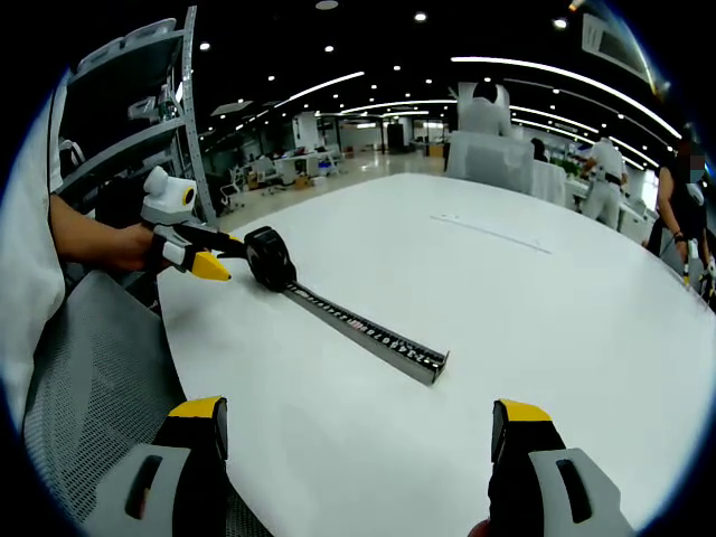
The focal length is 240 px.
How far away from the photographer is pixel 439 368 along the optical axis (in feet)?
0.629

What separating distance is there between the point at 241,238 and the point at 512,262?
633 millimetres

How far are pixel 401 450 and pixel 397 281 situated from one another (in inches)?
8.41

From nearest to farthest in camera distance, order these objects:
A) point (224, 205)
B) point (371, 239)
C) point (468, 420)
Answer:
point (468, 420) < point (371, 239) < point (224, 205)

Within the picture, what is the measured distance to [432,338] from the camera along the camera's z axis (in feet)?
0.741

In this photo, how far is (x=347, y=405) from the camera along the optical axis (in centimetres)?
17.6

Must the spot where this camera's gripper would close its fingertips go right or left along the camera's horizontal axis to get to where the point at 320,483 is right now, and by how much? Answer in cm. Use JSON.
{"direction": "left", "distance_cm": 3.3}

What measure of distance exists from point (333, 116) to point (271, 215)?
6107 mm

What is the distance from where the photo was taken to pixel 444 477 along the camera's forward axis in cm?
11.8

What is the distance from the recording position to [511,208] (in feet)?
1.719

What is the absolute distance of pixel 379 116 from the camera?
5.195m

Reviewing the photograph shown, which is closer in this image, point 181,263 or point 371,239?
point 181,263

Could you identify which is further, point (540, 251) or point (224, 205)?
point (224, 205)

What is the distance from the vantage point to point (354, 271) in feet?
1.163

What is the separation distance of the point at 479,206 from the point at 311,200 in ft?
1.809

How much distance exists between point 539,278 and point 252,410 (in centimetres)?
39.8

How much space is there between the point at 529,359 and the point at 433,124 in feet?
21.449

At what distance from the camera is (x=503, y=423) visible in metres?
0.075

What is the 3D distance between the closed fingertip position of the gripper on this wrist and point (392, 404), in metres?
0.064

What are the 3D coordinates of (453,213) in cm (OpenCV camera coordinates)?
(21.6, -16.5, 50.7)

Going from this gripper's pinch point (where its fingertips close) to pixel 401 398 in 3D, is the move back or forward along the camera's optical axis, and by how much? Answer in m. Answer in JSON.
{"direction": "forward", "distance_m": 0.052}

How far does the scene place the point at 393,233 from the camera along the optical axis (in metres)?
0.451

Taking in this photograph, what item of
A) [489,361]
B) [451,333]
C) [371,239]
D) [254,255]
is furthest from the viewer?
[371,239]

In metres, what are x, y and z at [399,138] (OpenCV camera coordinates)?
(1.016, -3.794, 5.286)

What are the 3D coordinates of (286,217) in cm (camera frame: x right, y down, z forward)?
(-21.8, -19.5, 65.7)

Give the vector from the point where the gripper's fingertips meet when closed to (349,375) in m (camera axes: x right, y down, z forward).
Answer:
(-0.014, 0.020, 0.076)

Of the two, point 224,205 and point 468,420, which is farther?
point 224,205
